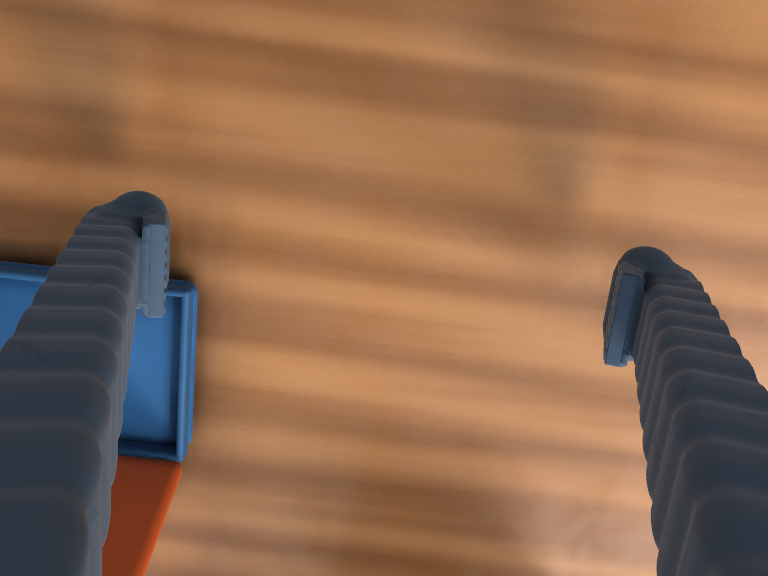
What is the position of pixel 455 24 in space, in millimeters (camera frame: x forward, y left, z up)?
(309, -32, 120)

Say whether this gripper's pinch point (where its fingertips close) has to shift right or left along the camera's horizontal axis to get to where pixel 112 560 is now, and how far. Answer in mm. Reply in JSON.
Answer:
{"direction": "left", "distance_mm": 120}

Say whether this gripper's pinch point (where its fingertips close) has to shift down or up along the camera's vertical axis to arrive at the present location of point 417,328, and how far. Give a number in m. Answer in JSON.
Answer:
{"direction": "down", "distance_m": 0.028}

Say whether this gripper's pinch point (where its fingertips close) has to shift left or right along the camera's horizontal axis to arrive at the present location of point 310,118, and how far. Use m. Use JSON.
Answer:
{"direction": "left", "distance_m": 0.037}

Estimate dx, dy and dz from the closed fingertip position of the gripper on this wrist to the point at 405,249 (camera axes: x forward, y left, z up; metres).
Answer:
(0.033, -0.008, 0.011)

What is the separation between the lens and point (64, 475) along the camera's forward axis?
0.10m

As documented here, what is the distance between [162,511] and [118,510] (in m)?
0.02

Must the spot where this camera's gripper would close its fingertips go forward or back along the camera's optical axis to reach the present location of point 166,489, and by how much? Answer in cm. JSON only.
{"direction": "forward", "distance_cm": 2.4}

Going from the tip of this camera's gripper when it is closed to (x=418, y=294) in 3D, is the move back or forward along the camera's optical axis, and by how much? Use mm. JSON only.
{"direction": "forward", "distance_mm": 39}

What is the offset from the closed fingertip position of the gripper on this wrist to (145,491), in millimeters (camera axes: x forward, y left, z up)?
(22, 116, -104)

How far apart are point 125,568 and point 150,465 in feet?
0.18

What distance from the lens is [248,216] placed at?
1.091 ft

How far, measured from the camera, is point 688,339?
19.2cm

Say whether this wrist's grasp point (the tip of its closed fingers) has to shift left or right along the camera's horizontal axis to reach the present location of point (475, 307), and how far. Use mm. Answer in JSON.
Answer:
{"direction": "right", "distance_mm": 43}

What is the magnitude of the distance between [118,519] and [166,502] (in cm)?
2.2

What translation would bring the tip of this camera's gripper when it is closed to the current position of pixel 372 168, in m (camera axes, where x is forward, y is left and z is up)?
(0.023, 0.008, 0.050)

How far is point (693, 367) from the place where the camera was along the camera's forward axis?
171 millimetres

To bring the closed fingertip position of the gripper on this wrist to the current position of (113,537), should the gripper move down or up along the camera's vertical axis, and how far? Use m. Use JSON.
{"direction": "down", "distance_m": 0.118}

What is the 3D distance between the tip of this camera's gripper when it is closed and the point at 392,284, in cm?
3.8

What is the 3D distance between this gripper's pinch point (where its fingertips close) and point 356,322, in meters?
0.05
